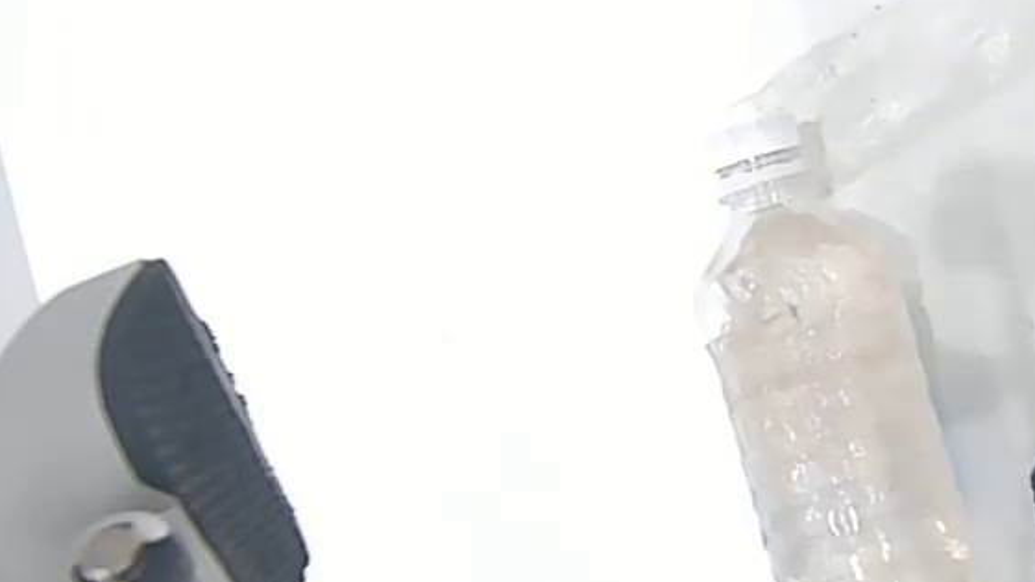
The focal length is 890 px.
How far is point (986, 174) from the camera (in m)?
0.298
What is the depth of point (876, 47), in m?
0.300
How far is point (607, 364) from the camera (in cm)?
33.5
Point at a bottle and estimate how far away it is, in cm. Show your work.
Pixel: (836, 451)
Edges: (734, 427), (927, 377)
Apparent size = √((927 - 734)² + (427 - 377)²) = 199 px
True size ≈ 6.4 cm
Depth = focal length × true size / apparent size = 890 × 6.4 / 199 = 28.6 cm
